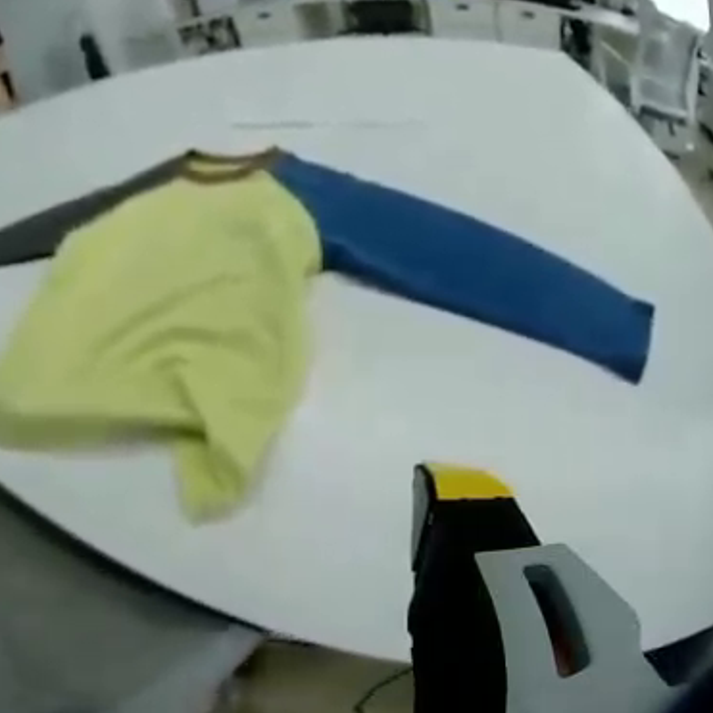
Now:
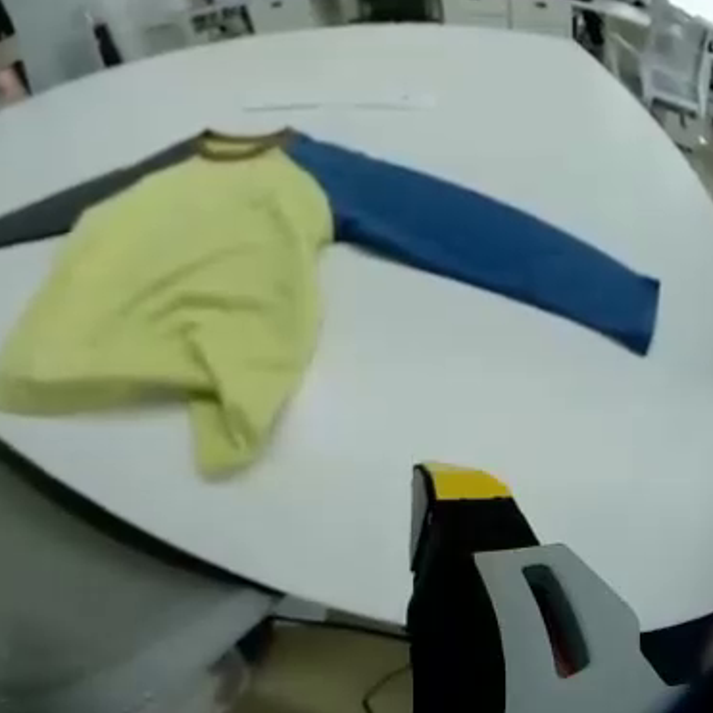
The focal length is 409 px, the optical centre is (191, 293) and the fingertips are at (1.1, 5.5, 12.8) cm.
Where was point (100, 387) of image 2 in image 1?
[85, 422]
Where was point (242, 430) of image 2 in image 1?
[228, 470]
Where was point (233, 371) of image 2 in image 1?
[219, 409]
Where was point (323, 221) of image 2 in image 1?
[311, 249]
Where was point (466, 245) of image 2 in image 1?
[459, 273]
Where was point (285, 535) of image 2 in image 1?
[274, 575]
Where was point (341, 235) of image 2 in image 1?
[329, 263]
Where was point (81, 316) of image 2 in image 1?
[65, 345]
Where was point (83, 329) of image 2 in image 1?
[67, 359]
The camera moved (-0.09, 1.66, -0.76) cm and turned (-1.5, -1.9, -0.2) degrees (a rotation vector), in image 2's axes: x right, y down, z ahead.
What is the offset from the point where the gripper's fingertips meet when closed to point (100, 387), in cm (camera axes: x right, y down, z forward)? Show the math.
In image 1: (85, 422)
Lens distortion: too large to triangulate
Estimated depth ≈ 28.2 cm
Right of the camera ≈ -6.5 cm
Down from the camera ≈ 6.7 cm
Offset = (right, down, depth) − fingertips = (-6.5, 6.7, 28.2) − (1.1, 5.5, 12.8) = (-7.6, 1.2, 15.4) cm
Would closing now pinch that exact spot? no
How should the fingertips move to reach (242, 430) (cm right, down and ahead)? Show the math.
In image 1: (228, 470)
Lens distortion: too large to triangulate
Estimated depth ≈ 22.8 cm
Right of the camera ≈ 3.0 cm
Down from the camera ≈ 8.0 cm
Offset = (right, down, depth) − fingertips = (3.0, 8.0, 22.8) − (1.1, 5.5, 12.8) = (1.9, 2.5, 10.0) cm
Would closing now pinch that exact spot? no
